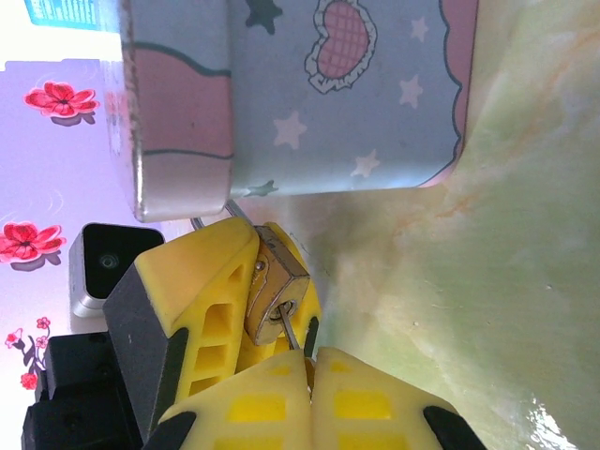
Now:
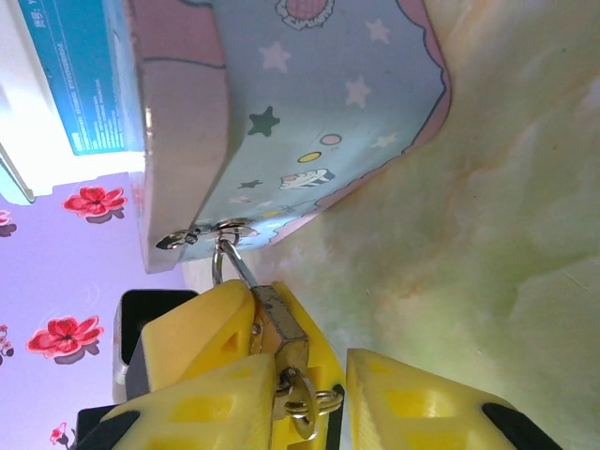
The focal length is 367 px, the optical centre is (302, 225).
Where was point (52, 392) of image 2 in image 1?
[7, 297]
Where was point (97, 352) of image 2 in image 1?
[58, 262]
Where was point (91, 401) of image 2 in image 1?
[52, 310]
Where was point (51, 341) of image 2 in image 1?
[7, 246]
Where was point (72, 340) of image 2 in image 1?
[31, 247]
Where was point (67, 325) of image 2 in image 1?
[25, 231]
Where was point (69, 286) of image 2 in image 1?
[30, 190]
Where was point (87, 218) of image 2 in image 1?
[52, 118]
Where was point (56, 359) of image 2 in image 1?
[13, 265]
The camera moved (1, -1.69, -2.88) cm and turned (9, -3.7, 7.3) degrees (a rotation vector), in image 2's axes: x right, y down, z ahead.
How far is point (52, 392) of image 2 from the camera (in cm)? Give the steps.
Same point in image 1: (7, 297)
Lens distortion: small
Without the rotation = (7, 297) rotated by (-9, 3.7, -7.3) degrees = (45, 390)
Shift in x = 45 - 52 = -7 px, too small to triangulate
Depth by eye ≈ 64.1 cm
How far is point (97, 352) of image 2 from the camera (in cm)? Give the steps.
Same point in image 1: (58, 262)
Lens distortion: small
Without the rotation = (58, 262) rotated by (-9, 3.7, -7.3) degrees = (93, 348)
Shift in x = 93 - 97 = -4 px, too small to triangulate
Depth by eye ≈ 68.6 cm
